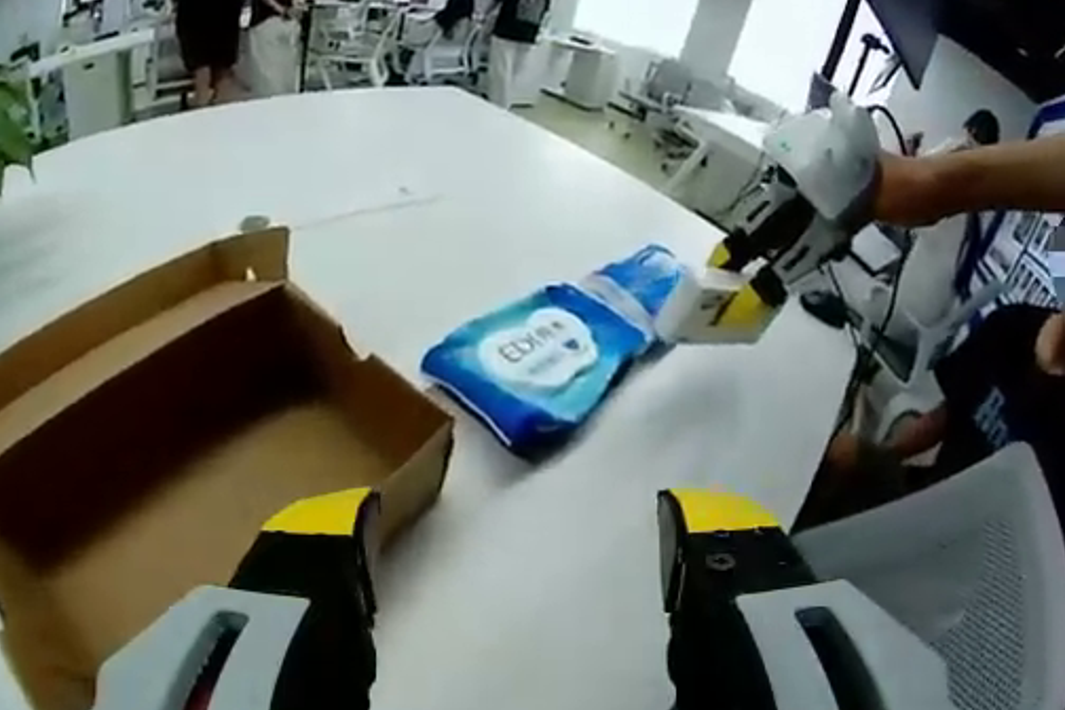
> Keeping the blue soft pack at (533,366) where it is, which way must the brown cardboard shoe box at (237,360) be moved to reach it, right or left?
right
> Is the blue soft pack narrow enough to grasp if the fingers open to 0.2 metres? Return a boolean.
True
